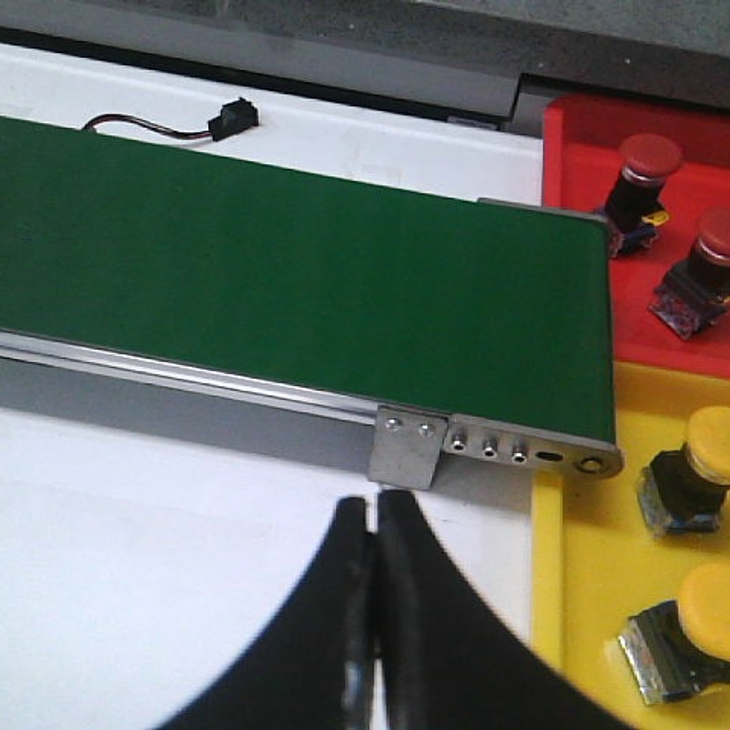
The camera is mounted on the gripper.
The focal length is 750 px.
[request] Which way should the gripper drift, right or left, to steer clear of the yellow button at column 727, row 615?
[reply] left
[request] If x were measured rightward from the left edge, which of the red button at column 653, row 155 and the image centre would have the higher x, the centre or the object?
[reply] the object
